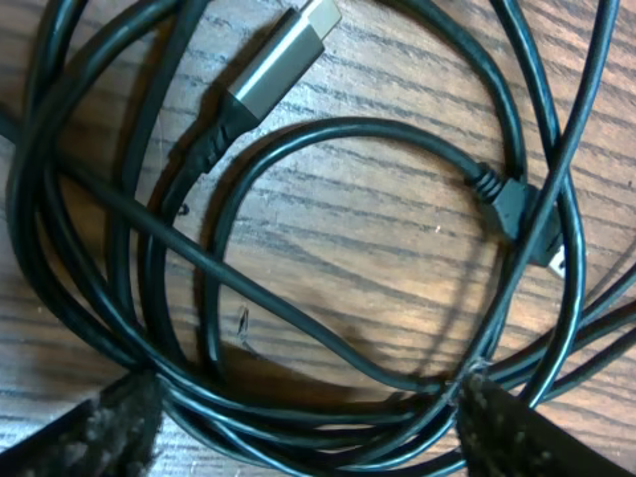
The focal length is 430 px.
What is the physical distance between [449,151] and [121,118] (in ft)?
0.26

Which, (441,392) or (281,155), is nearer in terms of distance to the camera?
(281,155)

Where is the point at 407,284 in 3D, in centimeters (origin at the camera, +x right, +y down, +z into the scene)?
(2.6, 1.3, 12.4)

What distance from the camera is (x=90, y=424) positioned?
0.07 metres

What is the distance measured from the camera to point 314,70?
0.10 m

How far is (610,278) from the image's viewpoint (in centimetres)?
15.8

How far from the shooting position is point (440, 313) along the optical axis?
131mm

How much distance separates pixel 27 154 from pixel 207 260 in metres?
0.04

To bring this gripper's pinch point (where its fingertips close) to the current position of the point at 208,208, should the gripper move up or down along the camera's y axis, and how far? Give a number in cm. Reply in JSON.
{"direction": "up", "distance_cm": 4.1}

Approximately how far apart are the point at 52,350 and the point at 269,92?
0.07 meters

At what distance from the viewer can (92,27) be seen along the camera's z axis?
0.272 feet

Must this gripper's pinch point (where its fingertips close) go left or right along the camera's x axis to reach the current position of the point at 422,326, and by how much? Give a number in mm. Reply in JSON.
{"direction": "right", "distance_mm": 33}

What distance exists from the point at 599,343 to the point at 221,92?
16.3 cm

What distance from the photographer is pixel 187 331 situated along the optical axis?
10.3 centimetres

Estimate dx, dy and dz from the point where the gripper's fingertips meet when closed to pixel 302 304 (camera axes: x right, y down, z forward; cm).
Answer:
(-0.2, -1.7, 1.8)

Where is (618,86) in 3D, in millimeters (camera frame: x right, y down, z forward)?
(96, -49, 138)

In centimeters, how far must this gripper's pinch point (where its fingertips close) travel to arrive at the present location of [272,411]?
2.1

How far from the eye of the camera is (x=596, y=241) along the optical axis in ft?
0.49

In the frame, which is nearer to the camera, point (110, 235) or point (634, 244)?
point (110, 235)

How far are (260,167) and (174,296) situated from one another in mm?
36

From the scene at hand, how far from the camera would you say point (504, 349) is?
145 mm

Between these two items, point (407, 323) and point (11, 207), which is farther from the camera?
point (407, 323)

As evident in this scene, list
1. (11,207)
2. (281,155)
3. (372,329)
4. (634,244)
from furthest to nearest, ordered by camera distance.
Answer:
(634,244)
(372,329)
(281,155)
(11,207)

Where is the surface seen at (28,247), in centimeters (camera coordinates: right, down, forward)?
(-5.6, 0.2, 8.2)

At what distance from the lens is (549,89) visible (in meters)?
0.13

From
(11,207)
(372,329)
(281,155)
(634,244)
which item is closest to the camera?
(11,207)

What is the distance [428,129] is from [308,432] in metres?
0.09
